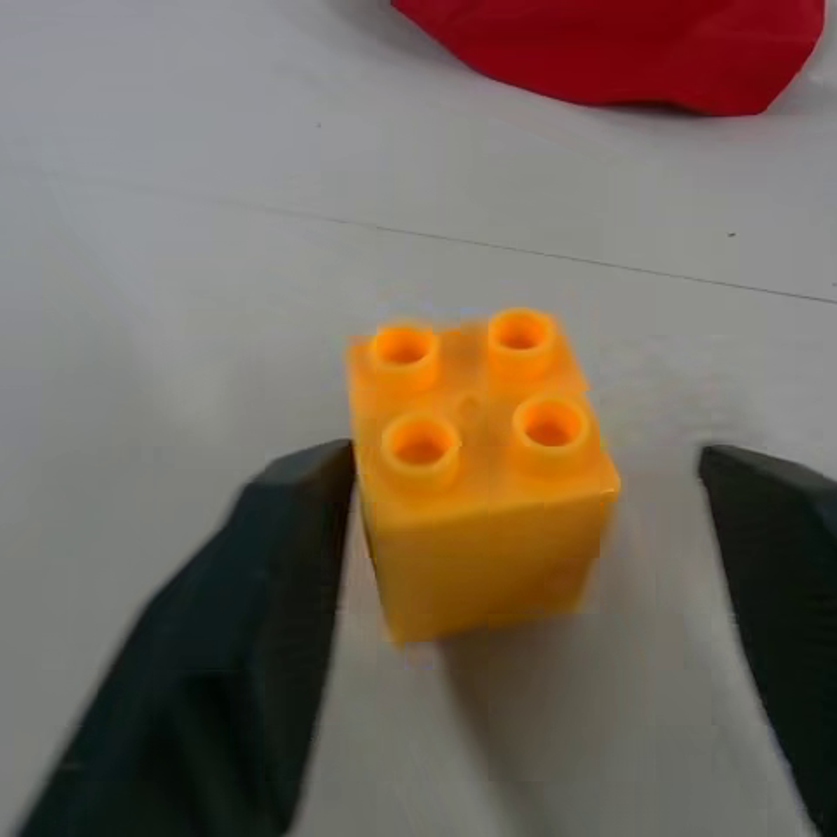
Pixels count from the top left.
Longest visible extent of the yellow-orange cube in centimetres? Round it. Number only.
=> 5
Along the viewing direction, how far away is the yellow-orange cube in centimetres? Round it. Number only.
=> 9
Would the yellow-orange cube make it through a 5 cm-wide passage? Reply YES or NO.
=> YES
